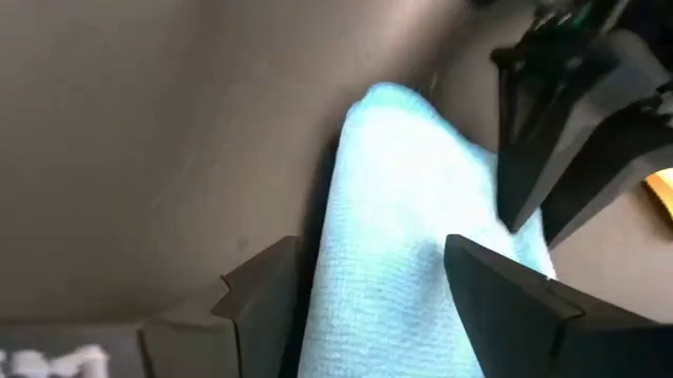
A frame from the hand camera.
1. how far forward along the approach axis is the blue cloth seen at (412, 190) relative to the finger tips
I'd say 2.1 centimetres.
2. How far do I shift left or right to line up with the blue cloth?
Estimate: 1.7 centimetres to the right.
